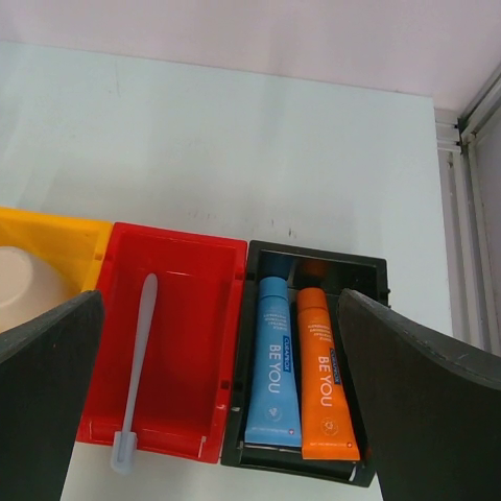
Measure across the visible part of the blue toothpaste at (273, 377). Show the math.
Physical size ≈ 14.6 cm
Opposite edges: (273, 277), (273, 445)
Size in pixels = 445 - 277 = 168 px
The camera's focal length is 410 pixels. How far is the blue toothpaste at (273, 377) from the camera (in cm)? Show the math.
Distance = focal length · physical size / size in pixels = 410 · 14.6 / 168 = 35.6 cm
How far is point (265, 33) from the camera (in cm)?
50.1
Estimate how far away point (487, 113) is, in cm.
52.0
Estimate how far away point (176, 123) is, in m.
0.52
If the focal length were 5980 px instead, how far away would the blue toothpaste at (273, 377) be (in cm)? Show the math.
Distance = focal length · physical size / size in pixels = 5980 · 14.6 / 168 = 519.7 cm
